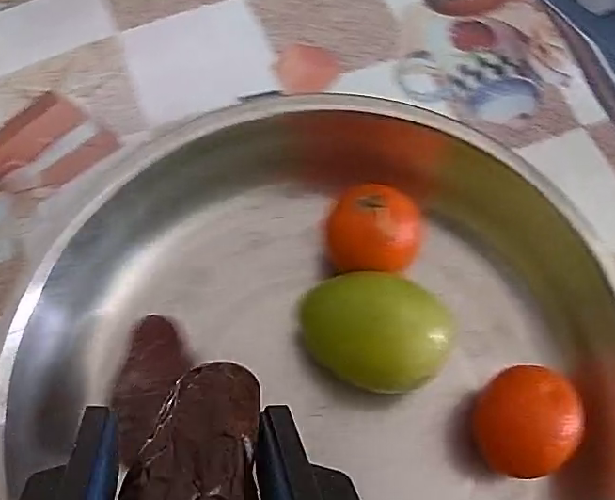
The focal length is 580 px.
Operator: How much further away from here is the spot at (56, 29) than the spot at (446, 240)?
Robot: 36 millimetres
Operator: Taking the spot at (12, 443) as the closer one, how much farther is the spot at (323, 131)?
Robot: 59 millimetres
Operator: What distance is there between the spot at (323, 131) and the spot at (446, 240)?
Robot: 65 millimetres
